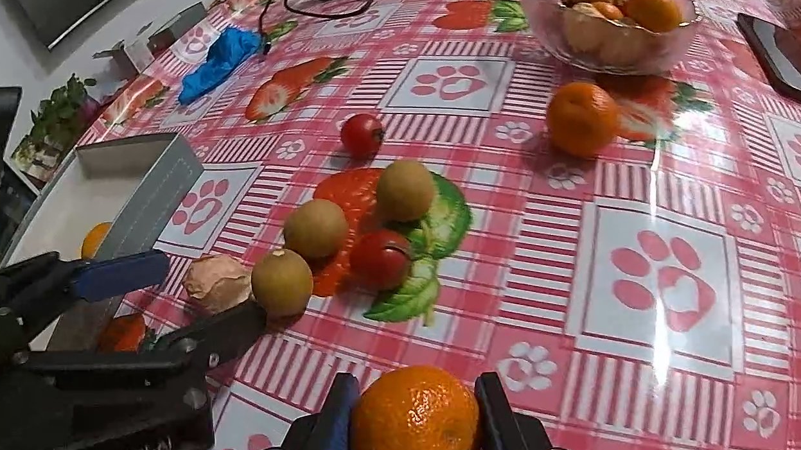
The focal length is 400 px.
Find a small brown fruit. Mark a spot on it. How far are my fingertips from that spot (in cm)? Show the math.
Where the fingertips would meet: pixel (419, 391), depth ≈ 12.9 cm
Small brown fruit: pixel (282, 278), depth ≈ 14.6 cm
Forward = object depth - fingertip depth = 14.6 - 12.9 = 1.7 cm
Right of the fingertips ≈ -5.2 cm
Down from the fingertips ≈ -3.8 cm
Distance = sqrt(forward^2 + right^2 + down^2) = sqrt(1.7^2 + (-5.2)^2 + (-3.8)^2) = 6.7 cm
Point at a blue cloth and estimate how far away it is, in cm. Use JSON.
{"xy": [236, 43], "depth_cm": 31.6}
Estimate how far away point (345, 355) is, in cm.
14.7
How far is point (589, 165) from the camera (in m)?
0.171
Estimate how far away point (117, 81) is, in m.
1.295
